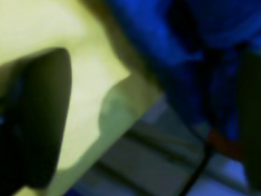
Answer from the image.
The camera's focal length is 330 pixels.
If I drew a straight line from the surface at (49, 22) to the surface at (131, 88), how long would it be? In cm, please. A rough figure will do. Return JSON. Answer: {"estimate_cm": 5}
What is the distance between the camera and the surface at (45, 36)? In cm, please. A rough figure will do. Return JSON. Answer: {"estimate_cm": 11}
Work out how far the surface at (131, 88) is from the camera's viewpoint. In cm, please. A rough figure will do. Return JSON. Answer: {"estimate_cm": 14}
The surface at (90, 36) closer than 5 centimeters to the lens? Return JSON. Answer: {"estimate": false}
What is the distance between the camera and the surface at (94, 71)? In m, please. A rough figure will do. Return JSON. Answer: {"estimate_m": 0.12}
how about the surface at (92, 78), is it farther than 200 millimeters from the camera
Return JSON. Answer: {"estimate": false}
